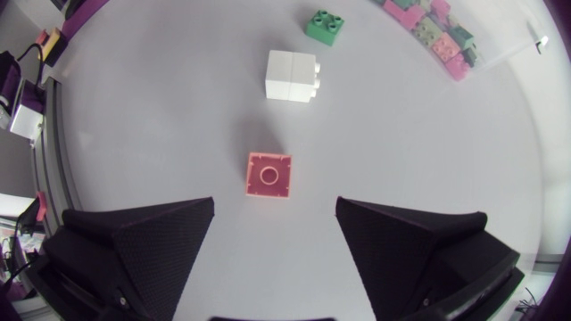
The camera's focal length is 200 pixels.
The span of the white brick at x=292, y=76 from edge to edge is 4.0 centimeters.
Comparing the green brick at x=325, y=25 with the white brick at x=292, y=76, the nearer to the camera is the white brick.
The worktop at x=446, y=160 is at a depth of 16.9 centimeters.
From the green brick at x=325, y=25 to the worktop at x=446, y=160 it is 19.9 centimeters.
